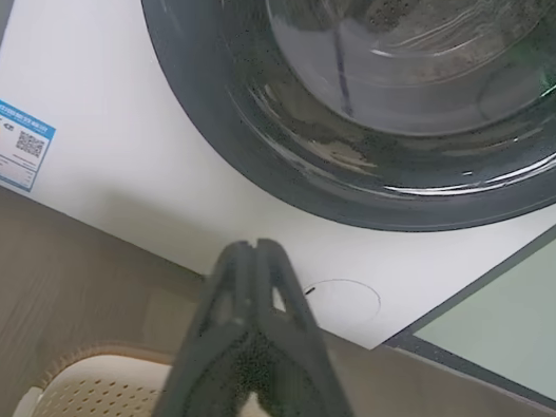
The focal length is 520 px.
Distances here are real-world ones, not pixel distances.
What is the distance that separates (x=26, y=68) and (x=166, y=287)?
1.039 feet

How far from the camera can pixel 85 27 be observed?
460mm

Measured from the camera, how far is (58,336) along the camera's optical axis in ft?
1.823

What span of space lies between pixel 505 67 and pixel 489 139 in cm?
6.9

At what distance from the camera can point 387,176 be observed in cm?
52.0

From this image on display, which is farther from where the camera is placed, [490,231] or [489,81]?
[490,231]

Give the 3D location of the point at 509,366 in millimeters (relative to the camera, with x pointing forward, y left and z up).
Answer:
(848, -370, -254)

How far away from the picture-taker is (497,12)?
0.458 metres

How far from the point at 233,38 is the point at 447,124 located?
0.727ft

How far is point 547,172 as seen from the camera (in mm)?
506

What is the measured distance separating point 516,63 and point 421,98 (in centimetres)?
9.0

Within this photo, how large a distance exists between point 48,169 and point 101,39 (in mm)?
184

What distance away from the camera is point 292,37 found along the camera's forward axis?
1.507 ft

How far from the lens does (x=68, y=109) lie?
20.40 inches

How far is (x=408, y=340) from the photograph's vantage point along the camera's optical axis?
0.811 metres

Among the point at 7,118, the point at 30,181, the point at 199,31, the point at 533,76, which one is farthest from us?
the point at 30,181

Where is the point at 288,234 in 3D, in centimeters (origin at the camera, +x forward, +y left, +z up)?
(62.8, -1.1, -3.1)

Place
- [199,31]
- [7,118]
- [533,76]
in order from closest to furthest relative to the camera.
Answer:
[199,31] → [533,76] → [7,118]

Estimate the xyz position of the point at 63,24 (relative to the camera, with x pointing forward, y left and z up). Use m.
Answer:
(0.458, 0.194, 0.167)

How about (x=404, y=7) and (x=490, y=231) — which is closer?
(x=404, y=7)

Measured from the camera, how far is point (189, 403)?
70mm

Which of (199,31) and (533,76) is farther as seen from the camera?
(533,76)

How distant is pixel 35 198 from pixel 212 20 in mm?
330
